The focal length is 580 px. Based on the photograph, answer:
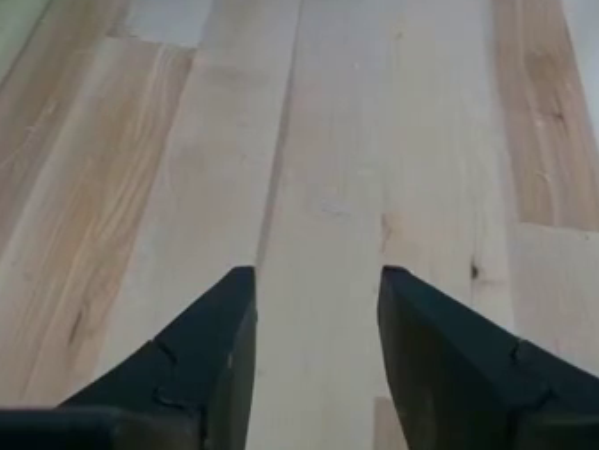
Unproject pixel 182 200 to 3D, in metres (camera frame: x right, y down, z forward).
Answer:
(-0.044, -0.009, 0.214)

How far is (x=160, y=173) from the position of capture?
0.720ft

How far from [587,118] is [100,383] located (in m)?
0.249

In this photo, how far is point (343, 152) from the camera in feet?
0.765

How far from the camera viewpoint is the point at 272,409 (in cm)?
17.7

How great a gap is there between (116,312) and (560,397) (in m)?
0.153

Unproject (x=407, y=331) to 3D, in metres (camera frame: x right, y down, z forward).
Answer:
(0.017, 0.016, 0.092)

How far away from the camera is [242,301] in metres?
0.090

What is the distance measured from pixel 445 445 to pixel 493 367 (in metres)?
0.017

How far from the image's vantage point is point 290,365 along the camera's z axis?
0.185 metres

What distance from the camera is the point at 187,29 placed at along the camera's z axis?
0.265 meters

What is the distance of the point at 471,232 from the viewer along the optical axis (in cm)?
21.7

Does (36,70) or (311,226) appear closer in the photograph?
(311,226)

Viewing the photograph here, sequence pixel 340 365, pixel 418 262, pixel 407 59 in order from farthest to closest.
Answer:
pixel 407 59, pixel 418 262, pixel 340 365

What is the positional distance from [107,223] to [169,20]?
11.5 cm

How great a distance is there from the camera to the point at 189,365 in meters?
0.068

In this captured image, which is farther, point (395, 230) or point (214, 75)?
point (214, 75)

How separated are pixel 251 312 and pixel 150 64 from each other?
7.56 inches

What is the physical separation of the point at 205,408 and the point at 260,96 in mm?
199

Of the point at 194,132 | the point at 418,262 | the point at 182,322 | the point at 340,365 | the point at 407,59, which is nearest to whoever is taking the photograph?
the point at 182,322

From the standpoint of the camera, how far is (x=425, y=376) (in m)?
0.085

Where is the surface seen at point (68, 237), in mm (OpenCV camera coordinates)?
(-82, 4, 201)

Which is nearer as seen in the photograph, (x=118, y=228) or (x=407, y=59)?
(x=118, y=228)
